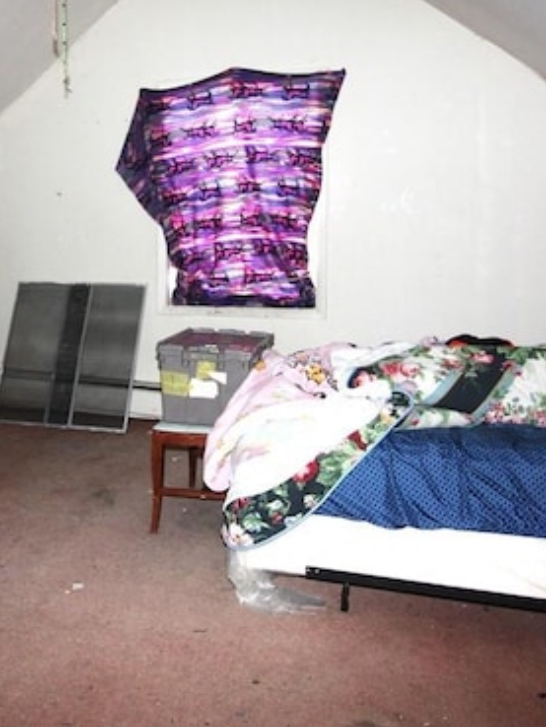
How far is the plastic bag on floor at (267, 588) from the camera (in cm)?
243.6
